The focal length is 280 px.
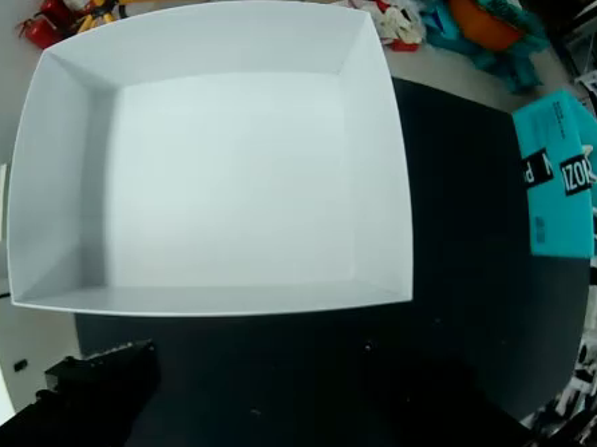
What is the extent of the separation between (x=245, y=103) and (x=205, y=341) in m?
0.314

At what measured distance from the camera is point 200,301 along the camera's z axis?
236mm

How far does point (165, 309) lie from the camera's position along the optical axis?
7.84 inches

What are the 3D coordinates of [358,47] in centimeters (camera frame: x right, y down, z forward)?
(7.6, -20.6, 28.2)

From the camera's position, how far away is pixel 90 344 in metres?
0.292

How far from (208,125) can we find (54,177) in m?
0.210

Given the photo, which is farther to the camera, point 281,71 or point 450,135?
point 450,135

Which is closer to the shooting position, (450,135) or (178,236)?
(178,236)

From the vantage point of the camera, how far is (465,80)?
129.9cm

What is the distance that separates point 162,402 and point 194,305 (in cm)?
22.2

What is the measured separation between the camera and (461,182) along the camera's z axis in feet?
1.292

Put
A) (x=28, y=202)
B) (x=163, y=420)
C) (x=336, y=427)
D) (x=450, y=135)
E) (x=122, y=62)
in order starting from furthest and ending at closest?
1. (x=450, y=135)
2. (x=336, y=427)
3. (x=163, y=420)
4. (x=122, y=62)
5. (x=28, y=202)

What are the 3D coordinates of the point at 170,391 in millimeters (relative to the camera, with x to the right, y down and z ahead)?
(-168, 228, 306)

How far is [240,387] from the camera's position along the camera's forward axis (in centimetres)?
32.1

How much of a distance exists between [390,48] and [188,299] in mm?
1515

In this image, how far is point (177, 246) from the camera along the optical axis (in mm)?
323

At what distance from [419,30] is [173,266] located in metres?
1.606

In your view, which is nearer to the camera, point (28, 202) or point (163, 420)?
point (28, 202)

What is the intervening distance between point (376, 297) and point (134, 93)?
1.321ft

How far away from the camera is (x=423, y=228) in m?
0.376

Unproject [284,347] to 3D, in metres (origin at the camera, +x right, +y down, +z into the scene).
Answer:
(-0.015, 0.156, 0.334)

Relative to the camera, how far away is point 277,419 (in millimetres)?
325

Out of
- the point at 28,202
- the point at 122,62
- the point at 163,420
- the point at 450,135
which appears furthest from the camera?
the point at 450,135
